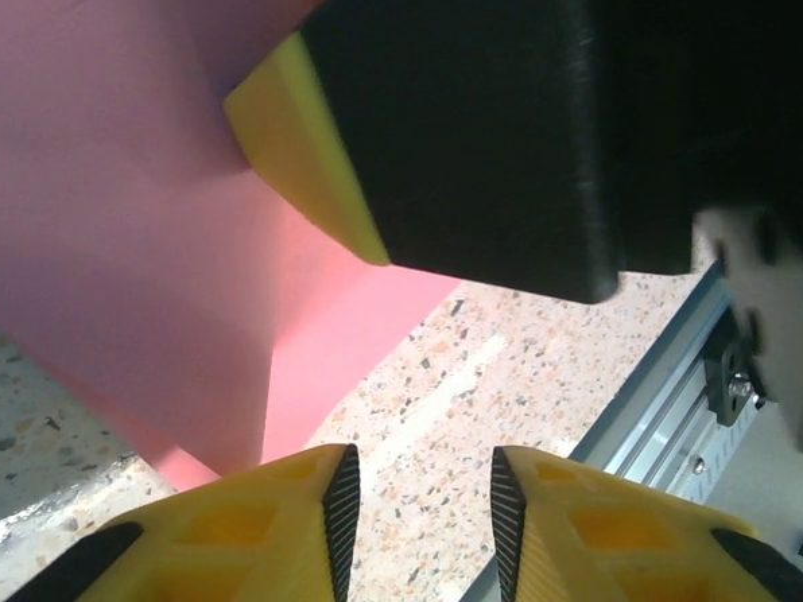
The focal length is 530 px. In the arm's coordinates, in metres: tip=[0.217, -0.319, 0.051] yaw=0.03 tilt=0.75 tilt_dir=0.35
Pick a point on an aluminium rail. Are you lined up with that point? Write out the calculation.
Aluminium rail: at (654, 373)
Going straight down, the gripper lands at: (310, 392)
Gap right in the image ≈ 0.181 m
Gap up in the image ≈ -0.050 m (measured parallel to the ground, though from here the point appears above the landing spot)
Image right, in the arm's axes = (cos(yaw), sin(yaw)) = (cos(0.03), sin(0.03)) = (1.000, 0.030)
Image up, in the arm's axes = (-sin(yaw), cos(yaw)) = (-0.030, 1.000)
Move = gap right × image right + gap up × image up = 0.181 × (1.000, 0.030) + (-0.050) × (-0.030, 1.000) = (0.182, -0.045) m
Target = tip + move = (0.217, -0.319) + (0.182, -0.045) = (0.399, -0.364) m
Distance to move = √(0.182² + (-0.045)²) = 0.187 m
Lined up (within 0.02 m)? 0.187 ≥ 0.02, so no
